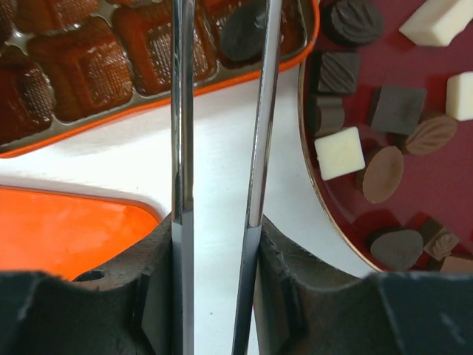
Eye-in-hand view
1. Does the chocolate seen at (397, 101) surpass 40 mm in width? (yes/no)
No.
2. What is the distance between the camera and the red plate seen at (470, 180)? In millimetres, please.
217 mm.
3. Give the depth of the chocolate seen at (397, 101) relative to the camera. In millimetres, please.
186 mm.
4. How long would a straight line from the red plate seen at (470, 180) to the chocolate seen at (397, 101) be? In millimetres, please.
88 mm.
